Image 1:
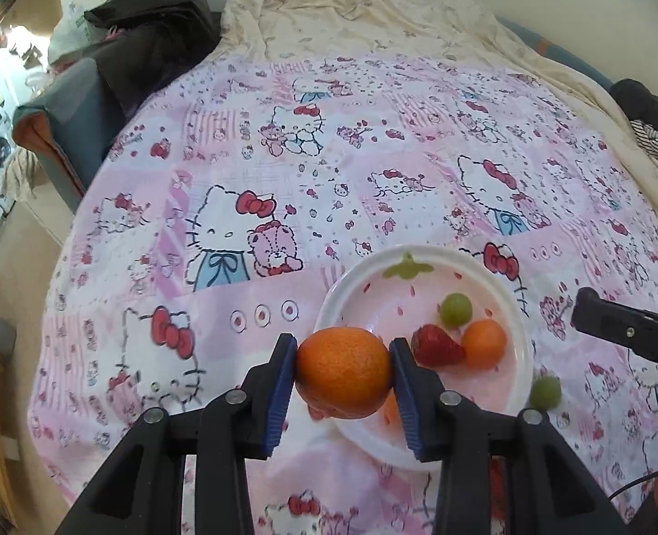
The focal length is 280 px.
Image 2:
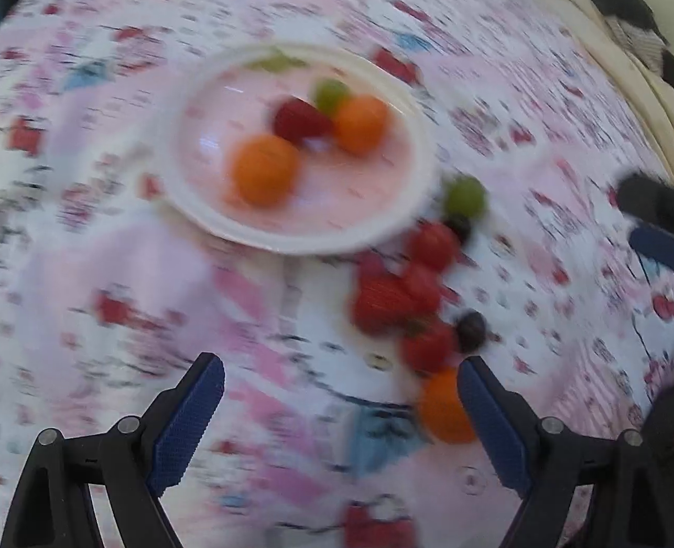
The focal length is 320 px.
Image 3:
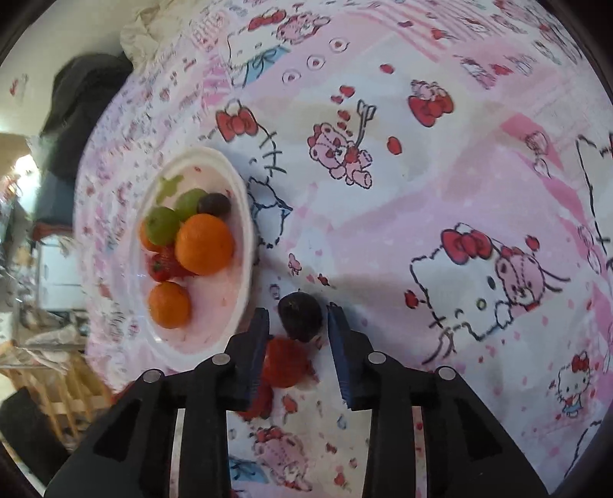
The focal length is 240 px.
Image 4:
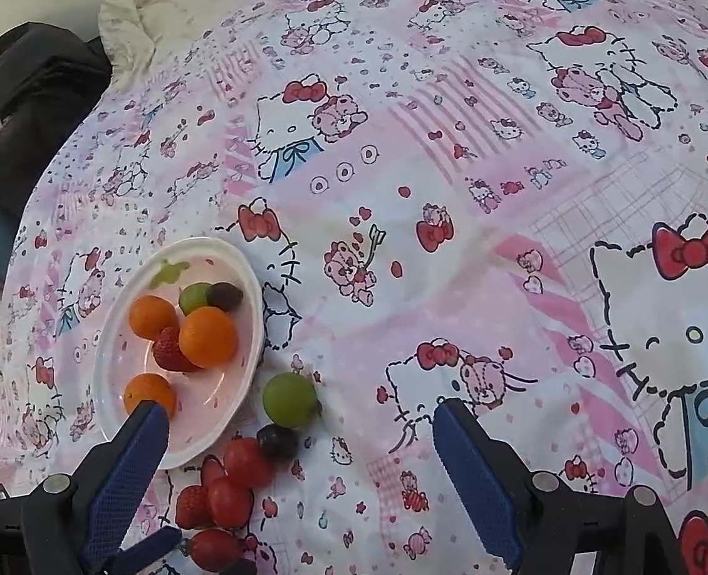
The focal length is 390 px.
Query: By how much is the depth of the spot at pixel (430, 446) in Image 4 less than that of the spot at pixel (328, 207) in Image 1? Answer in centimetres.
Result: 11.9 centimetres
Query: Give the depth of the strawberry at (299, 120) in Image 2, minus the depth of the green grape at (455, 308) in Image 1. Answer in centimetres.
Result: -3.6 centimetres
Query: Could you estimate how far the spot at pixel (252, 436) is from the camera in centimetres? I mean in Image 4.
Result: 22.5 centimetres
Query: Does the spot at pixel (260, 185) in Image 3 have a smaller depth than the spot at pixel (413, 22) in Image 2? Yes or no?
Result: yes
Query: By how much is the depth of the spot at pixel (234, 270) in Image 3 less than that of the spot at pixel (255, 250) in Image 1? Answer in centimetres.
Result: 7.4 centimetres
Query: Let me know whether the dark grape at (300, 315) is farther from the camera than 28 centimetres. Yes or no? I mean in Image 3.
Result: no
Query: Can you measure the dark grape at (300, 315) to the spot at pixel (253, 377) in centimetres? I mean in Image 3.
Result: 5.0 centimetres
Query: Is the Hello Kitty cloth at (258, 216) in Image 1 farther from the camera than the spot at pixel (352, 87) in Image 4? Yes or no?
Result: no
